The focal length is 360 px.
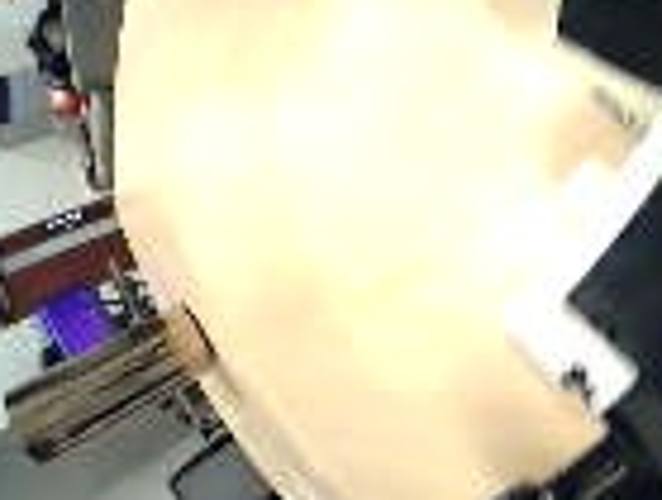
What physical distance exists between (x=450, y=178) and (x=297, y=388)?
0.785 feet

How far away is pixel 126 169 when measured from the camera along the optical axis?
518 mm

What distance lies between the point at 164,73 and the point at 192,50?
0.234 feet

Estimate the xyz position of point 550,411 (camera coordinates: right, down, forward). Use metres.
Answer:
(0.076, 0.063, 0.112)

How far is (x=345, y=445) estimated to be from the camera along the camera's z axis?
0.278 meters

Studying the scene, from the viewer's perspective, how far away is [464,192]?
10.3 cm

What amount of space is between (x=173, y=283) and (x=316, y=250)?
39.6cm

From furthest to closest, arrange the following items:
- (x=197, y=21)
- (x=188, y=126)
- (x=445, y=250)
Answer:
1. (x=188, y=126)
2. (x=197, y=21)
3. (x=445, y=250)

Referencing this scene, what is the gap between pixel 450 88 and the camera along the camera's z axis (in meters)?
0.091

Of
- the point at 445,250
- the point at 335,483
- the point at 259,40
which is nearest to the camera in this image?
the point at 445,250

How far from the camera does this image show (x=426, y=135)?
10.5 cm

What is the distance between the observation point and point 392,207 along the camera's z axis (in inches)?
5.06

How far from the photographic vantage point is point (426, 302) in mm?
136

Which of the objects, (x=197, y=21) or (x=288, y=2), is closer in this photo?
(x=288, y=2)

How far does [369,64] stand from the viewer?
11.0cm

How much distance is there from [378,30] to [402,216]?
0.212 feet

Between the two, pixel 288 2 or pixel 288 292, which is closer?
pixel 288 2

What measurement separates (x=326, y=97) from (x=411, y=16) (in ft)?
0.164

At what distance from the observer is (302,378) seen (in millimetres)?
273

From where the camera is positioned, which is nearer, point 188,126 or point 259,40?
point 259,40

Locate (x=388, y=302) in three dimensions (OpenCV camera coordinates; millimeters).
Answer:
(24, 23, 154)

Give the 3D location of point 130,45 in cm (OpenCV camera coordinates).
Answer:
(-22.2, -20.1, 32.5)

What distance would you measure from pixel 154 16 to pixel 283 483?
732 mm
